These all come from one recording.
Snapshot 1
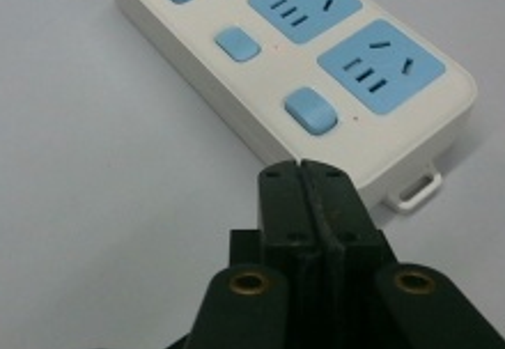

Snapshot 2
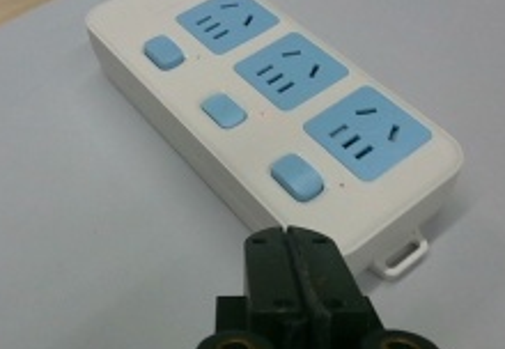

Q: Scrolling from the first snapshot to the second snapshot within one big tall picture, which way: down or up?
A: Up
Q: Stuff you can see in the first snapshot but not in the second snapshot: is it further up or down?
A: Down
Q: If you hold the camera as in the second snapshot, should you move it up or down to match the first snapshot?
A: Down
